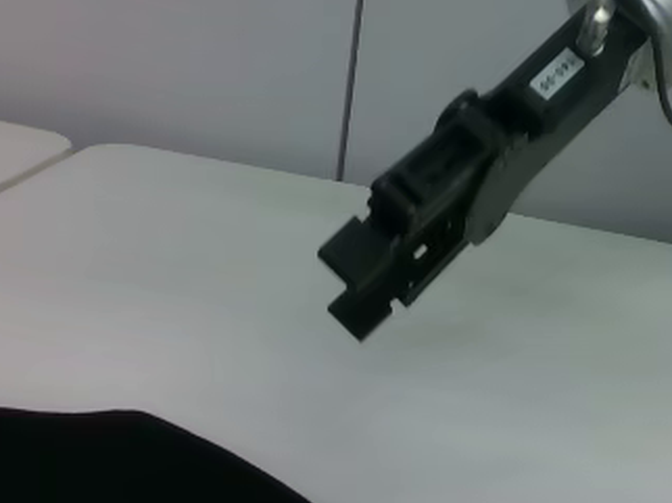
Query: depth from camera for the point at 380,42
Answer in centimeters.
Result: 81.0 cm.
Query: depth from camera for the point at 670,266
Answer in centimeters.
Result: 74.1 cm.
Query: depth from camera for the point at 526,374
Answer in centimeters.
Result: 58.0 cm.
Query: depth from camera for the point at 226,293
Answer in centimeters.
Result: 63.3 cm.
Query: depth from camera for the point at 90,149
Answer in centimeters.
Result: 82.6 cm.
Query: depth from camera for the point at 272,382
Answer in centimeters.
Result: 54.7 cm.
